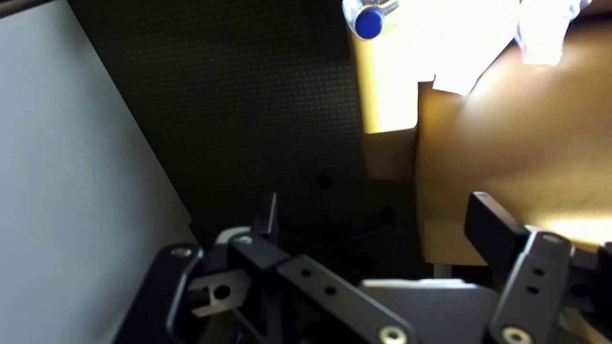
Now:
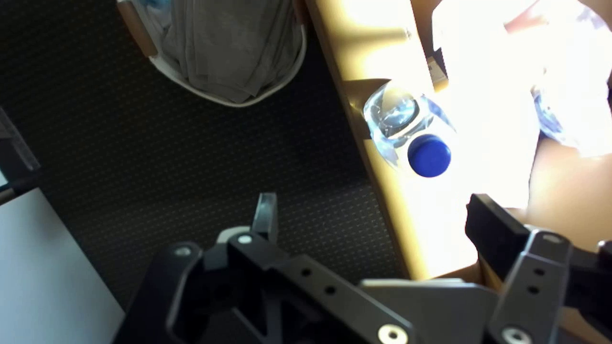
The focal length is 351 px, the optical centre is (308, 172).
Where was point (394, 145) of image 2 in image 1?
[354, 13]
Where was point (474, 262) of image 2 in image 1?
[411, 126]
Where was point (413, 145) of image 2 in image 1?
[361, 12]
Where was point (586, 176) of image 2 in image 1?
[523, 79]
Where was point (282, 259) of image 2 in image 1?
on the gripper
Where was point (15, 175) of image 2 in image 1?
out of view
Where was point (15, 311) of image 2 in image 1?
[51, 106]
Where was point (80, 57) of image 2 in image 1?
out of view
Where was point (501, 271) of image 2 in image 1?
on the gripper
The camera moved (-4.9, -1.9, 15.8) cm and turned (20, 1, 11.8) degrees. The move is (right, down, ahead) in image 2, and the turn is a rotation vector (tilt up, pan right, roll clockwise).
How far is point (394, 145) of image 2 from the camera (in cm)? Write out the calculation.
Match in image 1: (354, 13)
Lens distortion: small
Without the rotation = (354, 13) rotated by (-20, -1, -11.8) degrees = (325, 140)
Parallax in x = 325 - 394 = -69 px
Pixels from centre = 325 - 308 = 17 px
Depth = (focal length * move right - pixels from centre * move ahead) / parallax = (351 * (-4.9) - 17 * 15.8) / (-69) = (-1719.9 - 268.6) / (-69) = -1988.5 / (-69) = 28.8 cm
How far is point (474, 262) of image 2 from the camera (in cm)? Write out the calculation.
Match in image 1: (411, 126)
Lens distortion: small
Without the rotation = (411, 126) rotated by (-20, -1, -11.8) degrees = (406, 229)
Parallax in x = 406 - 474 = -68 px
Pixels from centre = 406 - 308 = 98 px
Depth = (focal length * move right - pixels from centre * move ahead) / parallax = (351 * (-4.9) - 98 * 15.8) / (-68) = (-1719.9 - 1548.4) / (-68) = -3268.3 / (-68) = 48.1 cm
